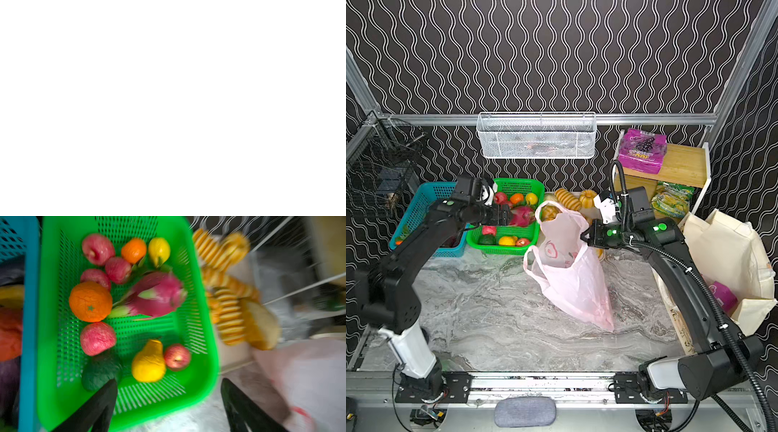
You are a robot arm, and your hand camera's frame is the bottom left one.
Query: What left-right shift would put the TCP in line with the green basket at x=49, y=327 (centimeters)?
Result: left: 16.6
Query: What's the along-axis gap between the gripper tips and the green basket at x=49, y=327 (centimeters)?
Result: 8.4
